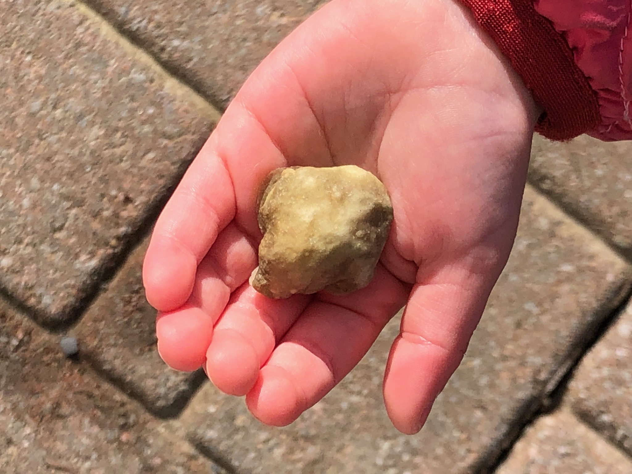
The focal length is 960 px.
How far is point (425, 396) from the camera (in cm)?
19.2
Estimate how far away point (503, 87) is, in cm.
20.4
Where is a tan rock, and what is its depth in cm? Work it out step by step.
Pixel: (321, 230)
Edge pixels: (256, 289), (376, 178)
Apparent size = sqrt((376 - 256)^2 + (289 - 178)^2) = 163 px
True size ≈ 3.4 cm
Depth = focal length * true size / apparent size = 960 * 3.4 / 163 = 20.0 cm
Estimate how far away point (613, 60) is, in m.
0.20
